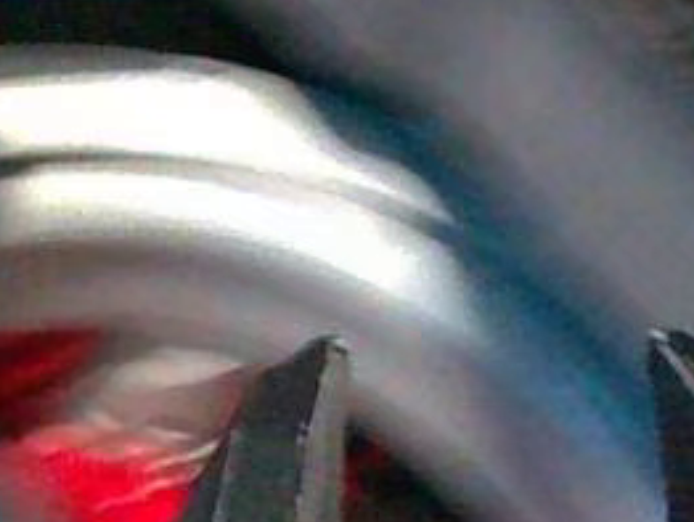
I'd like the distance from the camera to pixel (274, 6).
A) 345 millimeters B) 130 millimeters C) 212 millimeters D) 80 millimeters
Answer:
A) 345 millimeters
dist pixel (263, 417) to pixel (345, 64)?
A) 132 millimeters B) 266 millimeters C) 65 millimeters
Answer:
B) 266 millimeters
Is the distance from the camera to pixel (229, 504) greater than the distance to pixel (578, 276)?
A) Yes B) No
Answer:
B) No
Looking at this photo, what's the depth of pixel (101, 178)?
A) 213 millimeters B) 617 millimeters C) 362 millimeters D) 125 millimeters
Answer:
C) 362 millimeters
Which one is farther, camera-wise: pixel (531, 359) or pixel (263, 417)?
A) pixel (531, 359) B) pixel (263, 417)
Answer:
A) pixel (531, 359)
Where along the depth axis is pixel (345, 64), counting from the camera?
A) 762 millimeters B) 158 millimeters C) 346 millimeters
Answer:
C) 346 millimeters
Compute the norm of the vector from pixel (101, 178) to pixel (229, 504).
A) 517 millimeters B) 293 millimeters C) 166 millimeters D) 94 millimeters
Answer:
B) 293 millimeters
how far is it pixel (578, 276) to pixel (274, 6)
A) 192 millimeters B) 131 millimeters
Answer:
B) 131 millimeters
